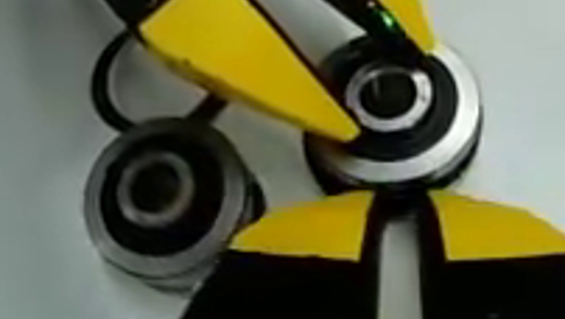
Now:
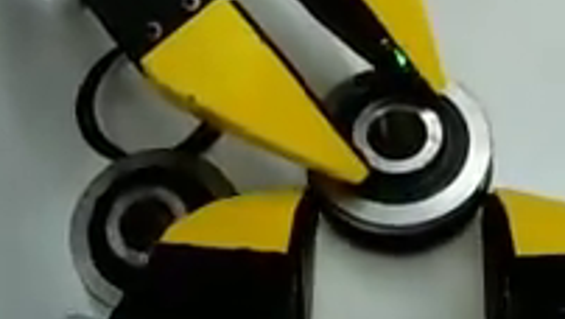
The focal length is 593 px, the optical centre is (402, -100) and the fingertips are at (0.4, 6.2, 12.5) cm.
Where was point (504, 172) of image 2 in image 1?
[491, 128]
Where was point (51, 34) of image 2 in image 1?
[61, 15]
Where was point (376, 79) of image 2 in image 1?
[368, 43]
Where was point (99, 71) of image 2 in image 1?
[110, 52]
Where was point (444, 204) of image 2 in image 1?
[434, 160]
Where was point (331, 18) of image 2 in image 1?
out of view
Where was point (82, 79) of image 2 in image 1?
[95, 61]
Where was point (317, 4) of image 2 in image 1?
out of view
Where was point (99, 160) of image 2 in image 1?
[110, 132]
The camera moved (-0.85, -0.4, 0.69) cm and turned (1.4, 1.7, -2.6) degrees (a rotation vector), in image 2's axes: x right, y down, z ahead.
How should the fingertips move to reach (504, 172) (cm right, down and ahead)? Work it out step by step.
Match in image 1: (491, 128)
Lens distortion: too large to triangulate
Estimated depth ~ 13.4 cm
Right of the camera ~ 2.5 cm
Down from the camera ~ 6.7 cm
From the fingertips = (right, down, depth) - fingertips = (2.5, 6.7, 13.4) - (0.4, 6.2, 12.5) = (2.1, 0.5, 0.9) cm
Would closing now pinch that exact spot? maybe
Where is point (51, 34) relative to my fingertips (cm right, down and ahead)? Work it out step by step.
Match in image 1: (61, 15)
Lens distortion: too large to triangulate
Estimated depth ~ 16.7 cm
Right of the camera ~ -11.5 cm
Down from the camera ~ 4.4 cm
From the fingertips = (right, down, depth) - fingertips = (-11.5, 4.4, 16.7) - (0.4, 6.2, 12.5) = (-11.9, -1.8, 4.2) cm
Would closing now pinch that exact spot? no
